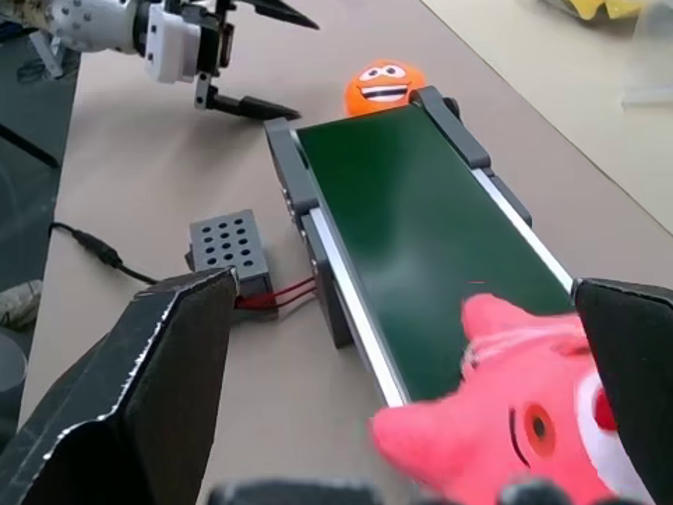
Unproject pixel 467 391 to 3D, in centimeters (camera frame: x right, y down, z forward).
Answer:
(4.6, 4.9, 18.9)

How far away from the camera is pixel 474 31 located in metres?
0.609

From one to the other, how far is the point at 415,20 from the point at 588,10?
7.53 inches

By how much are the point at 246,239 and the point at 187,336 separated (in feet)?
0.862

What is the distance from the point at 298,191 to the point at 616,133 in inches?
11.59

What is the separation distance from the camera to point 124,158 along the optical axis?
470 mm

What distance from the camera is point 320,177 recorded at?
31.6 centimetres

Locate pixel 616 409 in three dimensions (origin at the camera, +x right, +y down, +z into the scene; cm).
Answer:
(4.7, 2.6, 8.8)

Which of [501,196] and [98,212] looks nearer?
[501,196]

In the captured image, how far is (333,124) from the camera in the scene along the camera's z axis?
1.177ft

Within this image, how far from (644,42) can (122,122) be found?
0.487m

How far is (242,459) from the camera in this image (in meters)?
0.267

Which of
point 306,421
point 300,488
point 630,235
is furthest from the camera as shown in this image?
point 630,235

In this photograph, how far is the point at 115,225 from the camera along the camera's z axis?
1.330ft

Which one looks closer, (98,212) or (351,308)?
(351,308)

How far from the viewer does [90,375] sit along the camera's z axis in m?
0.063

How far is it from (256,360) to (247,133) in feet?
0.791

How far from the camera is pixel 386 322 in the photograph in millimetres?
236

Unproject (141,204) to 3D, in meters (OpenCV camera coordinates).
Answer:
(-0.146, -0.036, 0.421)

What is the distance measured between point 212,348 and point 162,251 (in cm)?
31.0

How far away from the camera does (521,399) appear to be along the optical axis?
173 mm

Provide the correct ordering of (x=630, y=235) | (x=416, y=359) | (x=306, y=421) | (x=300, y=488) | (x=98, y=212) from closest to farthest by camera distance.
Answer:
(x=300, y=488)
(x=416, y=359)
(x=306, y=421)
(x=630, y=235)
(x=98, y=212)
